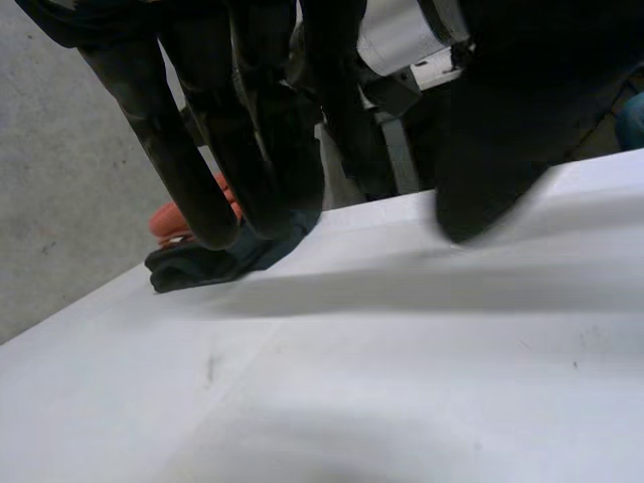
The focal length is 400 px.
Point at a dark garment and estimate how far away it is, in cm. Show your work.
Location: (186, 266)
Opposite edges: (150, 278), (309, 231)
Size in pixels = √((309 − 150)² + (278 − 231)²) = 166 px
True size ≈ 23.5 cm
Distance = focal length × true size ÷ size in pixels = 400 × 23.5 ÷ 166 = 56.6 cm
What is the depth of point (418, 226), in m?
0.479
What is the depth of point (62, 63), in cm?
76.4
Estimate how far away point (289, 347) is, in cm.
31.9
